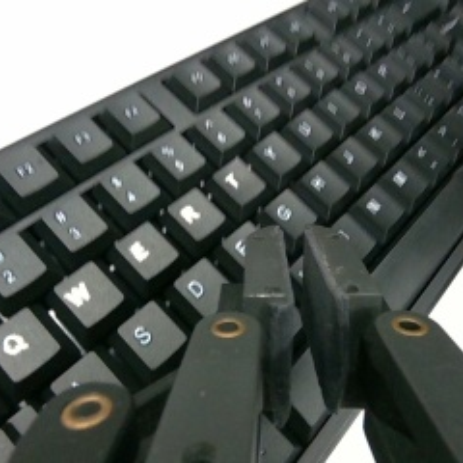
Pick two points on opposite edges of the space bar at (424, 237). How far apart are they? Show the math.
Actual size ~ 1.6 cm
Endpoints: (412, 228), (447, 254)
Size in the image = sqrt((447 - 412)**2 + (254 - 228)**2) = 44 px
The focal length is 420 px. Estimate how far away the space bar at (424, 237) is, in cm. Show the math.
Distance = focal length * actual size / size in the image = 420 * 1.6 / 44 = 15.3 cm
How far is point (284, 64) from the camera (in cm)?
17.3
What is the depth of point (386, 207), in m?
0.147
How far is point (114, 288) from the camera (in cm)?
11.1
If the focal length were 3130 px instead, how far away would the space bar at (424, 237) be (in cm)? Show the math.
Distance = focal length * actual size / size in the image = 3130 * 1.6 / 44 = 113.8 cm
